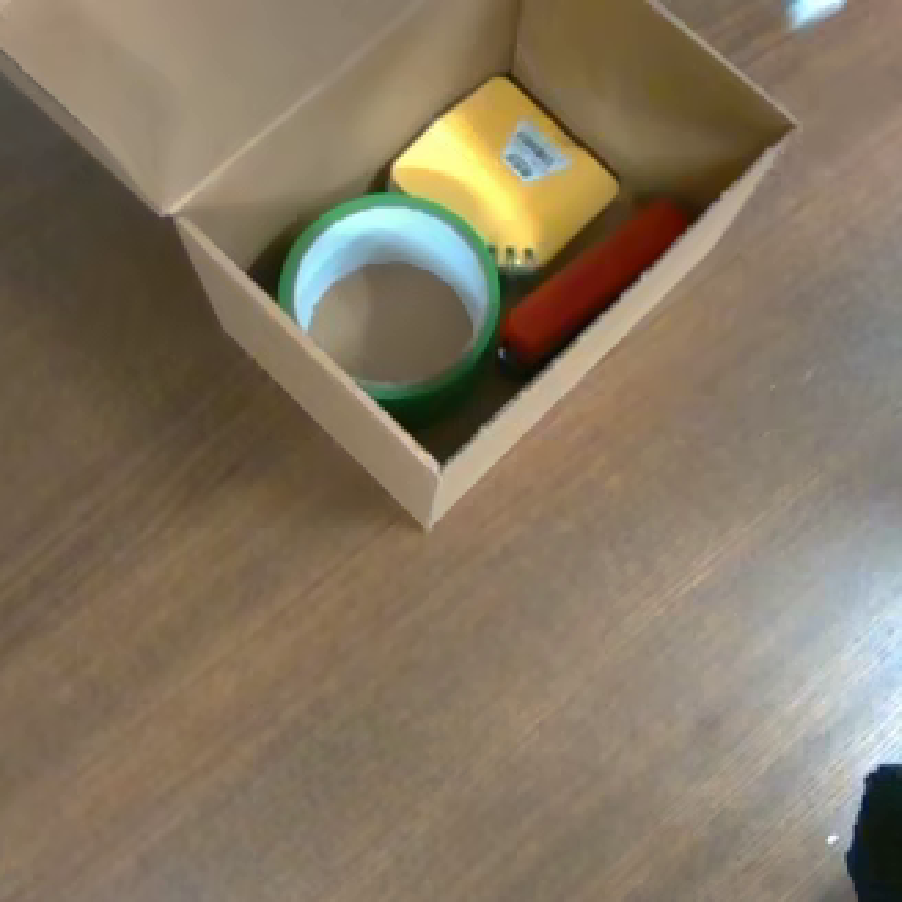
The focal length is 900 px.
- alignment offset from the tool axis to the box at x=248, y=105: Left: 3 inches and up: 2 inches
- fingertip distance (the green tape roll at x=389, y=229): 13 inches
- horizontal and vertical gripper correction for the yellow block at x=493, y=163: Right: 1 inch and up: 1 inch
